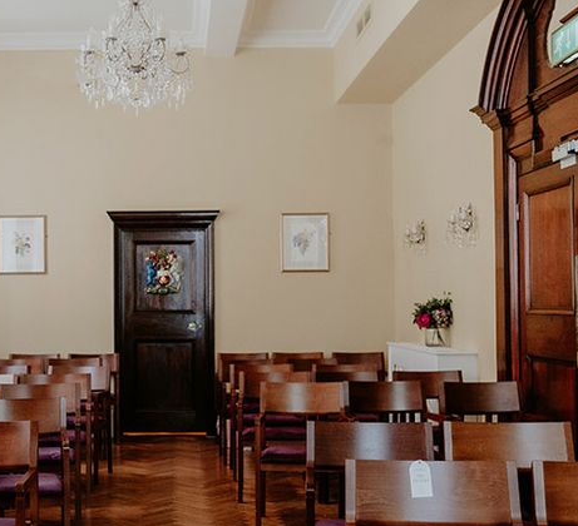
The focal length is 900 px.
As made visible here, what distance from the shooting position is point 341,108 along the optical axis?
10.2m

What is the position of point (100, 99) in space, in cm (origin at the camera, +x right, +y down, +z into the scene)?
(-202, -176, 996)

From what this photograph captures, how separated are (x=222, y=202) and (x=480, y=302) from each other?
398 cm

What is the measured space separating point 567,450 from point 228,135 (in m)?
7.28

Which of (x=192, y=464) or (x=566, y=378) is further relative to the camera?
(x=192, y=464)

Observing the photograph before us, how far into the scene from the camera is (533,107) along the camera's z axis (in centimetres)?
567

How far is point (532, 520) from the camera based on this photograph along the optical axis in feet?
11.2

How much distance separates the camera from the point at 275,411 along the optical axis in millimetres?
5334

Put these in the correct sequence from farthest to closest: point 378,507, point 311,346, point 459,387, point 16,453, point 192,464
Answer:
point 311,346 > point 192,464 > point 459,387 > point 16,453 > point 378,507

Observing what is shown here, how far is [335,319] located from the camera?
1010 centimetres

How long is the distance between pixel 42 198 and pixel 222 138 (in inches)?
81.0

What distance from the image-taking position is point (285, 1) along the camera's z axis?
8.93 m

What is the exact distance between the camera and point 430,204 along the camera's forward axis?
8.54 m

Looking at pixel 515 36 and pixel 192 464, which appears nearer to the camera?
pixel 515 36

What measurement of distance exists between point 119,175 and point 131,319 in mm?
1576

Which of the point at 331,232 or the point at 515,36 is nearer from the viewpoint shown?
the point at 515,36

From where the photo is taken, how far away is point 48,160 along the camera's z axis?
10021 millimetres

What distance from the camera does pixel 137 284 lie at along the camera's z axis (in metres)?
10.0

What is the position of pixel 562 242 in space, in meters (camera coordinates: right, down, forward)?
(1.64, -0.13, 5.35)

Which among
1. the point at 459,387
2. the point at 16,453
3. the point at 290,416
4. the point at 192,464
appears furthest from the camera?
the point at 192,464

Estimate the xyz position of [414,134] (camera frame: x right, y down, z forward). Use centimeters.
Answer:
(127, -130, 914)

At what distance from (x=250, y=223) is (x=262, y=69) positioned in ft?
5.63

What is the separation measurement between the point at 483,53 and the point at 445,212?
5.21 ft
